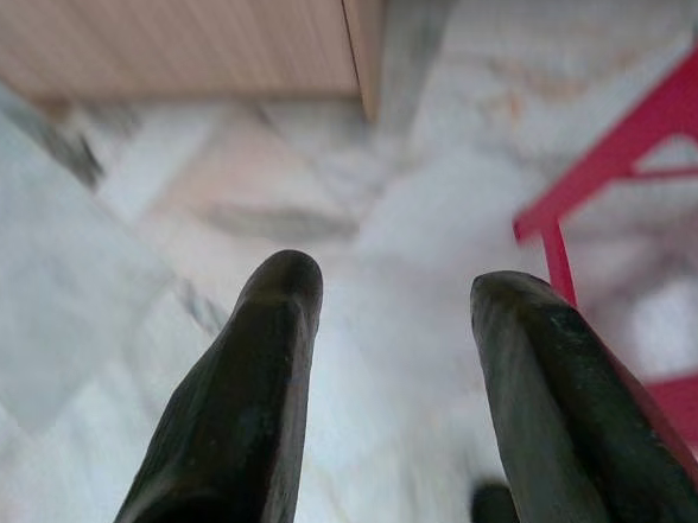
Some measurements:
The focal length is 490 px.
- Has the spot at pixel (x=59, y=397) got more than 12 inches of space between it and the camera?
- Yep
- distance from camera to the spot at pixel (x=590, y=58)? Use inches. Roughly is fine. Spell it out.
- Thirty inches
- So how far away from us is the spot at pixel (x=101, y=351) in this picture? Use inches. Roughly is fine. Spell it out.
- Twenty-eight inches
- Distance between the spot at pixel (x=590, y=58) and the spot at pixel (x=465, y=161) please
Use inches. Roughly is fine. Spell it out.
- Twelve inches
